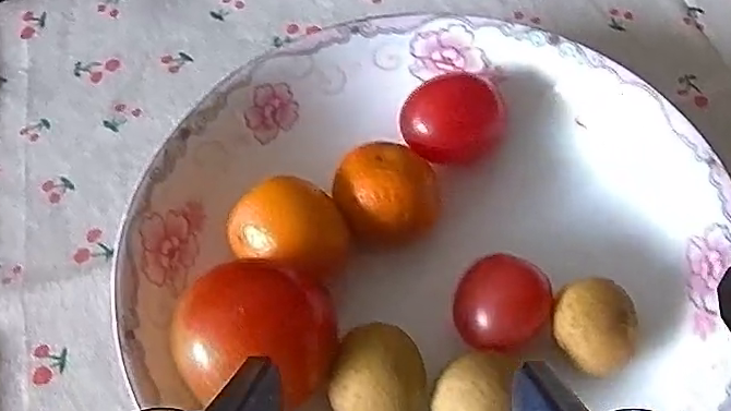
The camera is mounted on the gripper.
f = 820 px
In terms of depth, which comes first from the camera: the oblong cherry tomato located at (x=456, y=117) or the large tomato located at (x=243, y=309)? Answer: The large tomato.
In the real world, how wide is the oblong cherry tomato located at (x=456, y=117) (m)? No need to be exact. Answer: About 0.03 m across.
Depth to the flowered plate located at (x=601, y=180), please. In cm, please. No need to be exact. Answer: Around 26 cm.
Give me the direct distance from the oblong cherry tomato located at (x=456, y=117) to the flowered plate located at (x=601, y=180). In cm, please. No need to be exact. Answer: Approximately 5 cm.
